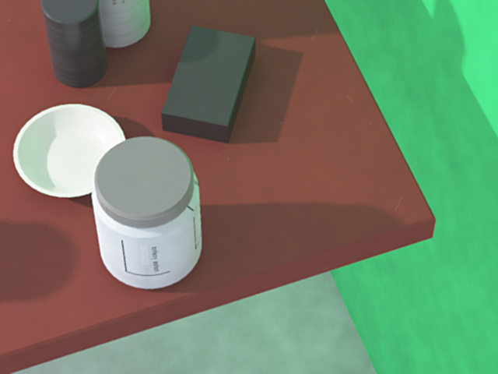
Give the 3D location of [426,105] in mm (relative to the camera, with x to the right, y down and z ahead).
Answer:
(160, -73, 1401)

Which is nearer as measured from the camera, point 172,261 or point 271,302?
point 172,261

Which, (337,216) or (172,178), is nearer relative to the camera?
(172,178)

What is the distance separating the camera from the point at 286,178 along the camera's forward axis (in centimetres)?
115.0

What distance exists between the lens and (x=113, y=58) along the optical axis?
1211 millimetres

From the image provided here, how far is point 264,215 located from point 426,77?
307mm

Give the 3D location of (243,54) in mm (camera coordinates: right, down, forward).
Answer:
(-4, -101, 1183)

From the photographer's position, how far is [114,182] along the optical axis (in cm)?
103.5

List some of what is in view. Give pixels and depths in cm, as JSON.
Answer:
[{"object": "box", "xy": [208, 84], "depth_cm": 116.7}, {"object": "cylinder", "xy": [75, 40], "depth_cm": 114.6}]

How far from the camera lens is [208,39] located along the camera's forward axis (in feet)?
3.907

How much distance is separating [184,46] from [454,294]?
1.448ft

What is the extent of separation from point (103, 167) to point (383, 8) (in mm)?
480

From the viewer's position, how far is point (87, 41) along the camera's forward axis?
1.152 meters

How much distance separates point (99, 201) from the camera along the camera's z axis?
1.033m

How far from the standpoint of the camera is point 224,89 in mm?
1165

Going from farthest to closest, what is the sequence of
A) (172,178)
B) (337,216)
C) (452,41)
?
(452,41)
(337,216)
(172,178)

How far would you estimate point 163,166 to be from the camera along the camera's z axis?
104.2 cm

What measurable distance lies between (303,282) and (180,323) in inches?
6.45
